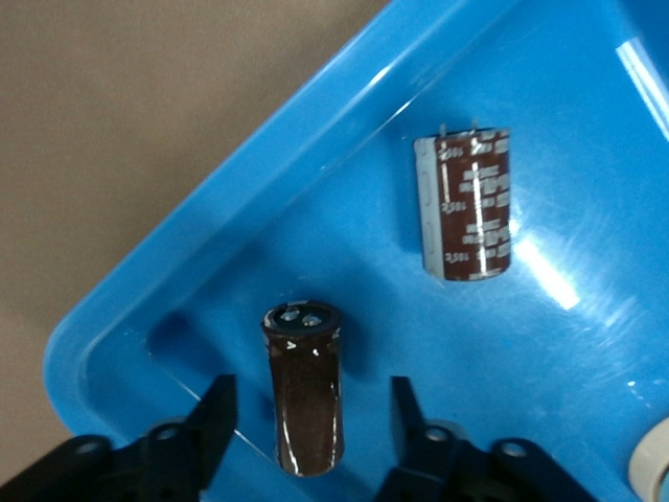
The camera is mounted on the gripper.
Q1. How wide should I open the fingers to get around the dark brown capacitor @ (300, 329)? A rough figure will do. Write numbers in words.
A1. Twenty-four millimetres.

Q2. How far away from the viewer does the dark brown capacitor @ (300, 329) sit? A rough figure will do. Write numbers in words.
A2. One hundred forty-one millimetres.

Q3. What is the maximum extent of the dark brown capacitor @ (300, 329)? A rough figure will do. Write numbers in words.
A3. Sixty-six millimetres.

